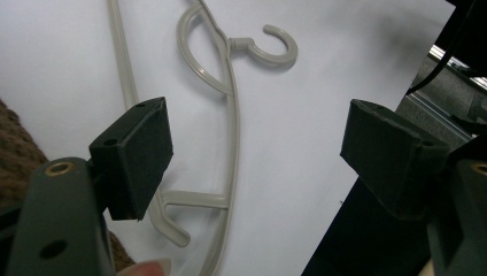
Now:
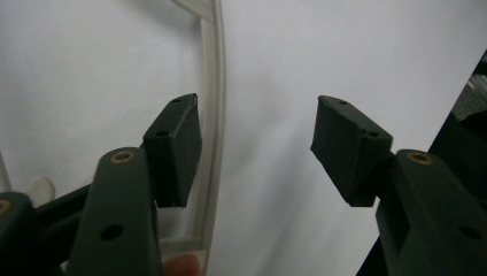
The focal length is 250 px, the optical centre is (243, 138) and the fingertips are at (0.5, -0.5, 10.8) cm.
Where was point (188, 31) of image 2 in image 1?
[220, 102]
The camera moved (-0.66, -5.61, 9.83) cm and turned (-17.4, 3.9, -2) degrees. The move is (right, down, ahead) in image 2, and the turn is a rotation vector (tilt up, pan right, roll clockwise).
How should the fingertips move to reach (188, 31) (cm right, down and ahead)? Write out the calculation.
Same point in image 1: (220, 102)
Lens distortion: small, but the point shifts too little to triangulate reliably
Depth by eye ≈ 12.2 cm
Right of the camera = (x - centre x) * depth / focal length = (188 - 243) * 12.2 / 250 = -2.7 cm
Down from the camera = (y - centre y) * depth / focal length = (31 - 138) * 12.2 / 250 = -5.2 cm
From the fingertips = (right, down, depth) - fingertips = (-2.7, -5.2, 12.2) - (0.5, -0.5, 10.8) = (-3.2, -4.7, 1.4) cm
Between the fingers? no
